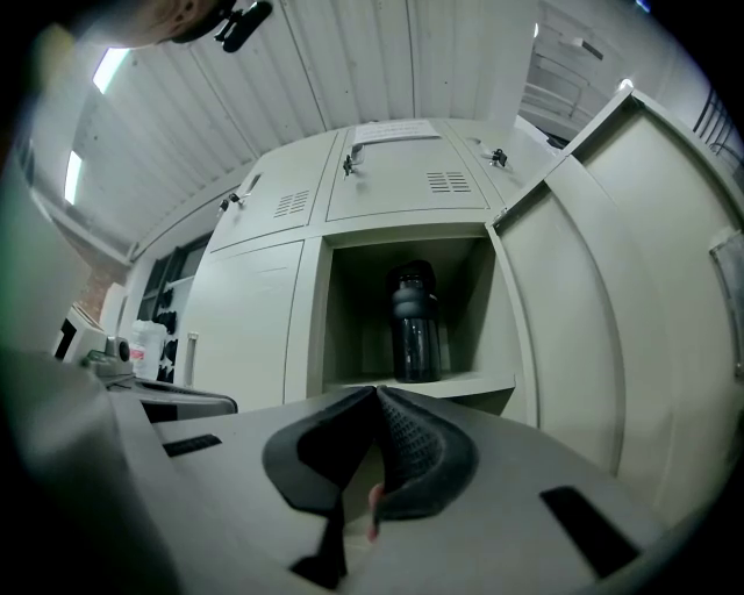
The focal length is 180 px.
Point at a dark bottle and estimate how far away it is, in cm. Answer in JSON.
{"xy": [415, 322], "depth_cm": 27.6}
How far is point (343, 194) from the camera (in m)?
0.289
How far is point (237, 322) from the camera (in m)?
0.227
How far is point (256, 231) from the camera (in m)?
0.294
